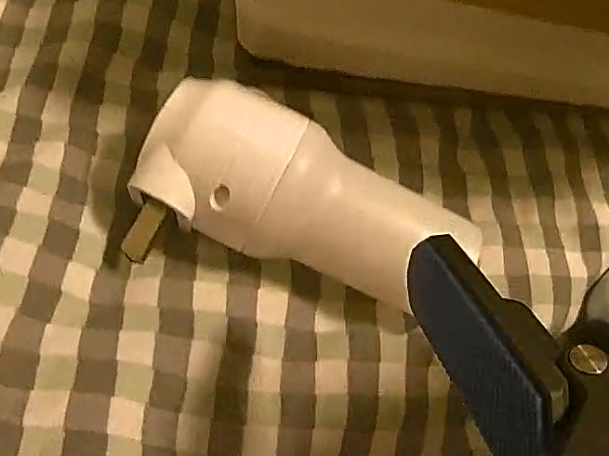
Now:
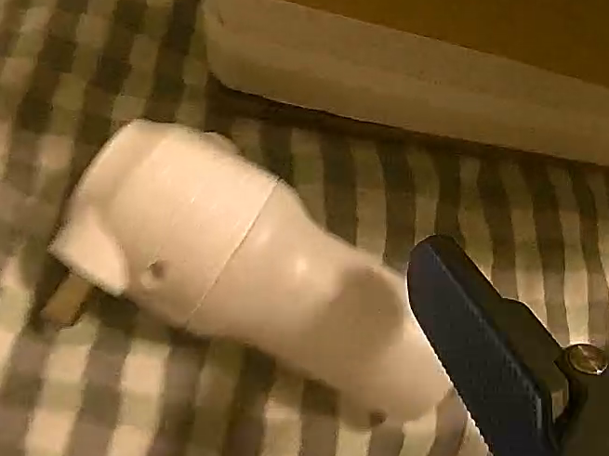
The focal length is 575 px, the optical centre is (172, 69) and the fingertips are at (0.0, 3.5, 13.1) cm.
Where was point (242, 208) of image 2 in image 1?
[284, 142]
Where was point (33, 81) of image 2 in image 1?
[87, 61]
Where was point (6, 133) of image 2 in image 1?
[68, 105]
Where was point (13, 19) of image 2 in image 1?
[62, 12]
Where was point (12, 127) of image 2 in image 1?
[73, 100]
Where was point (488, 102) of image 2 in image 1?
[477, 53]
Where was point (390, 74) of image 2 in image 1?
[395, 33]
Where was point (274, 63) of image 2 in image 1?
[298, 30]
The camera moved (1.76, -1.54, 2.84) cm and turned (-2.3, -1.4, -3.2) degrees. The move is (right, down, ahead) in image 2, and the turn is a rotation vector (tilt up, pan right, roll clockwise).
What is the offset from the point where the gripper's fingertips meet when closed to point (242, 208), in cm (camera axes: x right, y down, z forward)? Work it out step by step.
Same point in image 1: (284, 142)
Lens distortion: small
With the camera's turn undone = (284, 142) rotated by (2.3, 1.4, 3.2) degrees = (294, 125)
Parallax in y = 125 - 208 = -83 px
Pixels from centre = 125 - 69 = 56 px
Depth = (focal length * move down - pixels from centre * move ahead) / parallax = (575 * (-1.54) - 56 * 2.84) / (-83) = (-885.5 - 159.04) / (-83) = -1044.54 / (-83) = 12.6 cm
Right of the camera = (x - centre x) * depth / focal length = (242 - 172) * 12.6 / 575 = 1.5 cm
Down from the camera = (y - centre y) * depth / focal length = (208 - 69) * 12.6 / 575 = 3.0 cm
From the fingertips = (right, down, depth) - fingertips = (1.5, 3.0, 12.6) - (0.0, 3.5, 13.1) = (1.5, -0.5, -0.5) cm
Would the fingertips close on that exact spot? yes
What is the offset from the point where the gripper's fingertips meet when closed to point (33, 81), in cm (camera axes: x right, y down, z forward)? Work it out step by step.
Same point in image 1: (87, 61)
Lens distortion: small
With the camera's turn undone = (87, 61) rotated by (2.3, 1.4, 3.2) degrees = (102, 34)
Parallax in x = 102 - 33 = 69 px
Pixels from centre = 102 - 172 = -70 px
Depth = (focal length * move right - pixels from centre * move ahead) / parallax = (575 * 1.76 - (-70) * 2.84) / 69 = (1012 - (-198.8)) / 69 = 1210.8 / 69 = 17.5 cm
Right of the camera = (x - centre x) * depth / focal length = (33 - 172) * 17.5 / 575 = -4.2 cm
Down from the camera = (y - centre y) * depth / focal length = (81 - 69) * 17.5 / 575 = 0.4 cm
From the fingertips = (right, down, depth) - fingertips = (-4.2, 0.4, 17.5) - (0.0, 3.5, 13.1) = (-4.2, -3.1, 4.4) cm
Would the fingertips close on that exact spot? no
